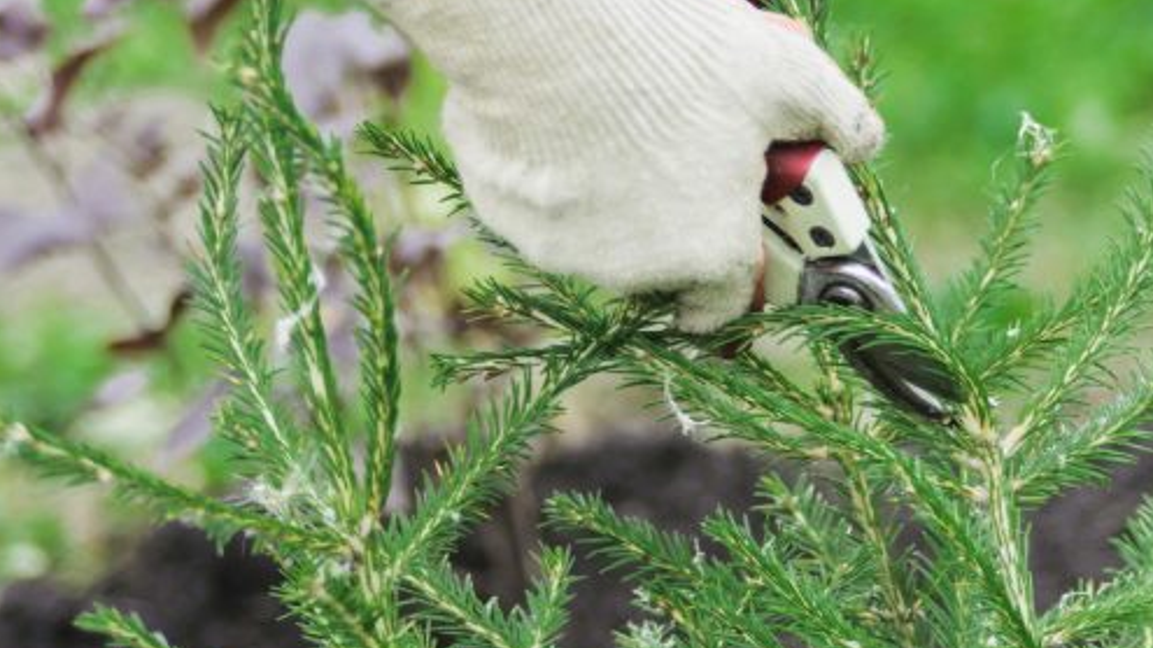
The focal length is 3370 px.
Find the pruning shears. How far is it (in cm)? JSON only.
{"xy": [842, 271], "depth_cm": 121.6}
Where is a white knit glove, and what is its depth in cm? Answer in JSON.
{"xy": [623, 108], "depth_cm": 120.3}
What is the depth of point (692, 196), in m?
1.20
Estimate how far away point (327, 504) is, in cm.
110.0
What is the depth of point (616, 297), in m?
1.23
